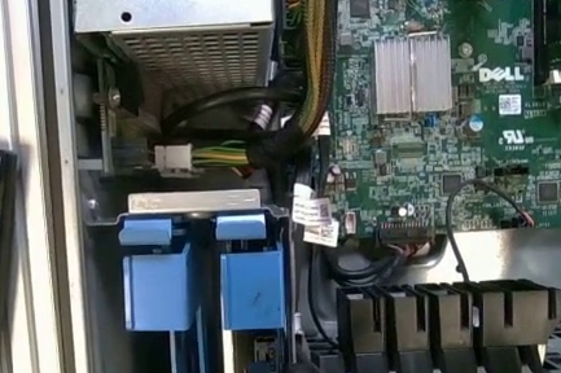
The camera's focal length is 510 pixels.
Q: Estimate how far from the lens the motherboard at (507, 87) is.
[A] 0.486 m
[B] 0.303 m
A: [B]
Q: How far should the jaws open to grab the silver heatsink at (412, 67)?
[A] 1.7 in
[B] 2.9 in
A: [A]
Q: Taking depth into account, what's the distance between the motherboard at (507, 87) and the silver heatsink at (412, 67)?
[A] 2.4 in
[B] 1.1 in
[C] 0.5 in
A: [A]
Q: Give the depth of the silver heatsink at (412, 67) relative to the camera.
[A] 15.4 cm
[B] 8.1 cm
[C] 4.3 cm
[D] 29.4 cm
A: [D]
